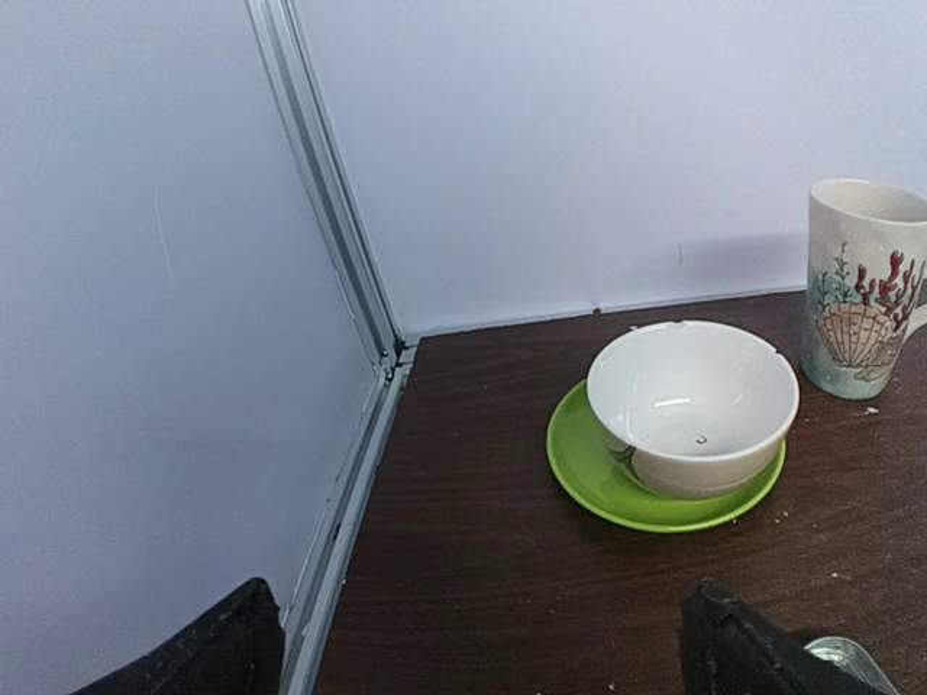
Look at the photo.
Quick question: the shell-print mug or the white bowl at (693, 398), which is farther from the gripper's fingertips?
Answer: shell-print mug
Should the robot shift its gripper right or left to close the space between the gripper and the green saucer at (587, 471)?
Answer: right
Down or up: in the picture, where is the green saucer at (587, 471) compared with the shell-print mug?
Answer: down
